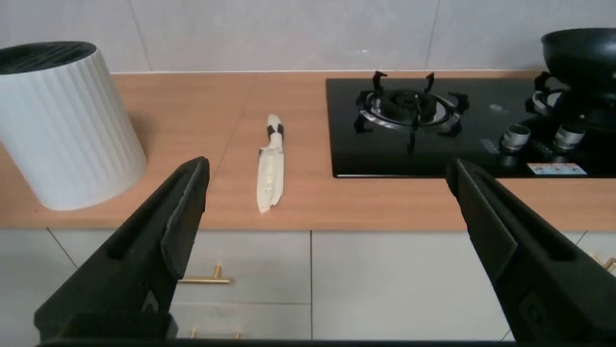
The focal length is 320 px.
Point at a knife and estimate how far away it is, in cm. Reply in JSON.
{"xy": [270, 178], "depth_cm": 50.6}
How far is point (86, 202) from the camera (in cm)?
47.9
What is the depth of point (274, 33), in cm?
78.7
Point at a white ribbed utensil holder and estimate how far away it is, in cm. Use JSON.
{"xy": [69, 140], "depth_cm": 42.6}
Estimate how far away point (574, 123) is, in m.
0.611
